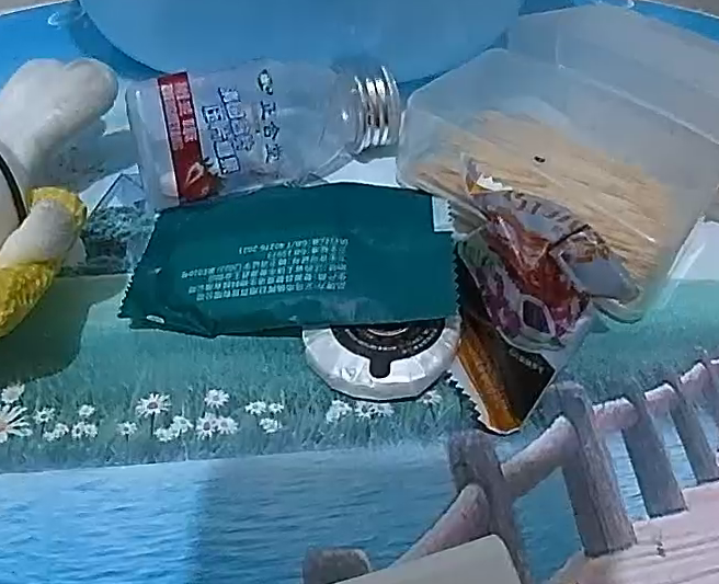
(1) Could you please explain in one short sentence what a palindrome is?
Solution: A palindrome is a word or phrase that reads the same forwards and backwards.
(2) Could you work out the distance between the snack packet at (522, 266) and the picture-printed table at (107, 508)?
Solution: 105 mm
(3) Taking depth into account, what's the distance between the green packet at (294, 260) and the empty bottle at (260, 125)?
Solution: 49 mm
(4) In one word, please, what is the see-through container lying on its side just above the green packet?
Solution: Bottle
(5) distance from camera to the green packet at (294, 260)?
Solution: 165 mm
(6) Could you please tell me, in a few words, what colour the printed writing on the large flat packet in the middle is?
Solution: White or pale
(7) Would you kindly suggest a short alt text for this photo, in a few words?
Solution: Assorted packaging on a scenic printed surface
